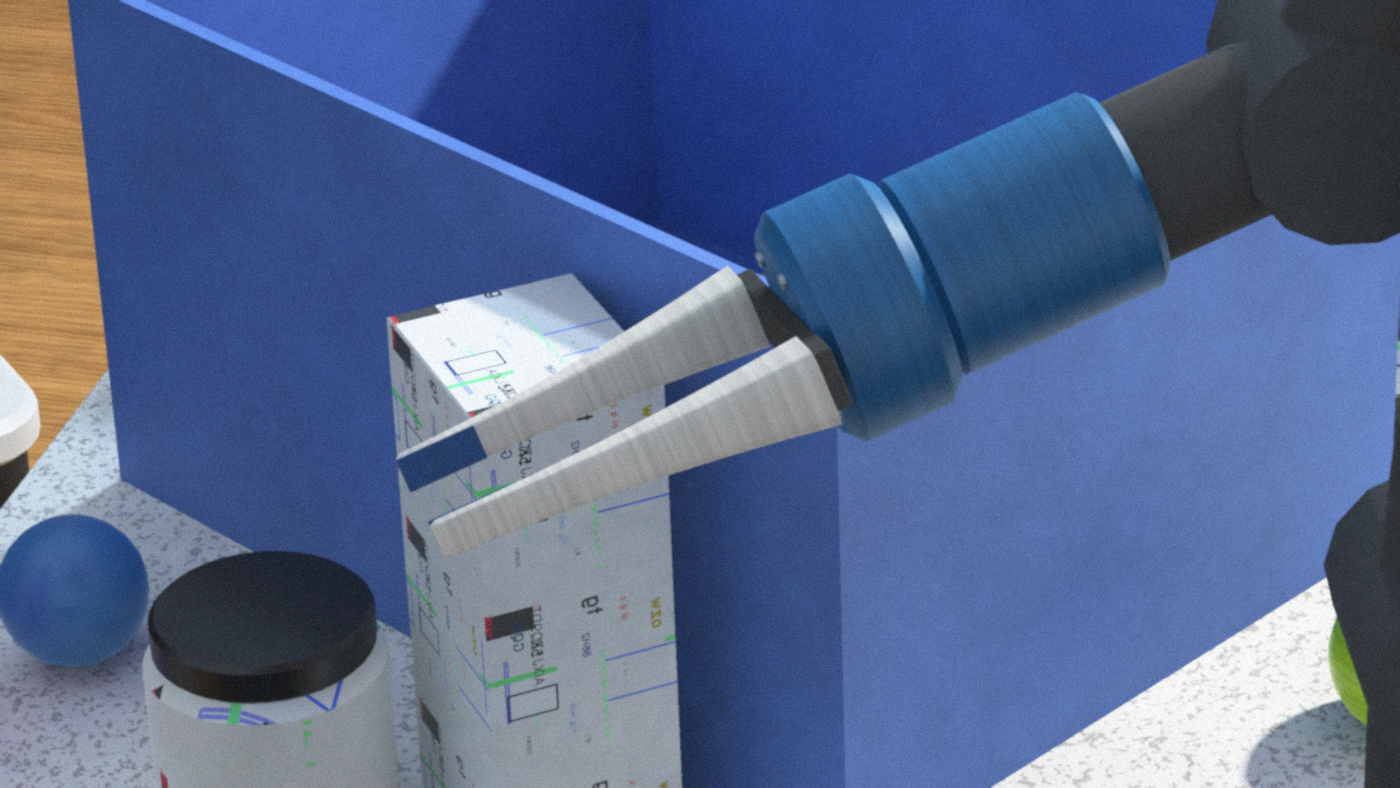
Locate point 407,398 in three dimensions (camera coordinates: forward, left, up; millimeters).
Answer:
(1626, 99, -2)

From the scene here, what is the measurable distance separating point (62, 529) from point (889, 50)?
39.8cm

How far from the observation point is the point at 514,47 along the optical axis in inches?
78.26

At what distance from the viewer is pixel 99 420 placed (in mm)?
1960

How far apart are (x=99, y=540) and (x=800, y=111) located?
0.381 m

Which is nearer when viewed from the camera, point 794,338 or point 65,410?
point 794,338

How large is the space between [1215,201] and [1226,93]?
0.032m

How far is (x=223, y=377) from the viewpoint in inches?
72.26

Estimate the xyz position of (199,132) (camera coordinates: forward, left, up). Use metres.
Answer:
(1.784, 0.185, 0.097)

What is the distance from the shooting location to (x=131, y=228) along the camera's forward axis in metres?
1.843

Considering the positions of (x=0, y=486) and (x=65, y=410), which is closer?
(x=0, y=486)

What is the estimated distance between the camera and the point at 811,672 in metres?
1.638

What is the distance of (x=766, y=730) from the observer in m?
1.670

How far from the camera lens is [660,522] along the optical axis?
1.613 metres

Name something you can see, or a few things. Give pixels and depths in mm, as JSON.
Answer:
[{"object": "ball", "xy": [73, 590], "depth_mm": 1766}]

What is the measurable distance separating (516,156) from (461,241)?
1.063 feet

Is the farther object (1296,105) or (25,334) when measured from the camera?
(25,334)

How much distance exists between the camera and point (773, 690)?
1658mm
